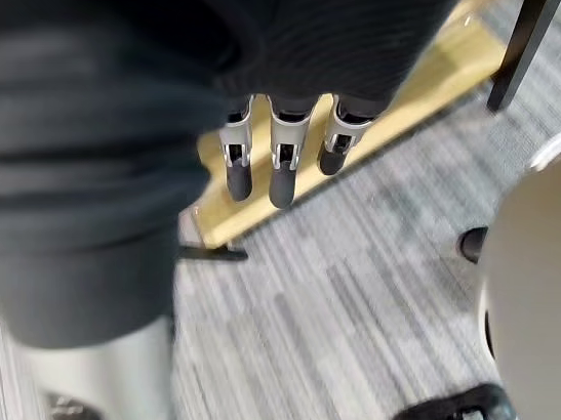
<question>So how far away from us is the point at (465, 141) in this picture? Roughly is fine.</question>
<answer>Roughly 54 cm from the viewpoint.</answer>
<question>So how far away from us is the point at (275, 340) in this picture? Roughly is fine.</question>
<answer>Roughly 62 cm from the viewpoint.</answer>
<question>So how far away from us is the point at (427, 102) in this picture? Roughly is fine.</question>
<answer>Roughly 48 cm from the viewpoint.</answer>
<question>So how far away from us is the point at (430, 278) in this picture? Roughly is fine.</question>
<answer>Roughly 53 cm from the viewpoint.</answer>
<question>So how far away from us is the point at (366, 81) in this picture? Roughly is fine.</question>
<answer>Roughly 8 cm from the viewpoint.</answer>
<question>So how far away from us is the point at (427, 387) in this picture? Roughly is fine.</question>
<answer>Roughly 51 cm from the viewpoint.</answer>
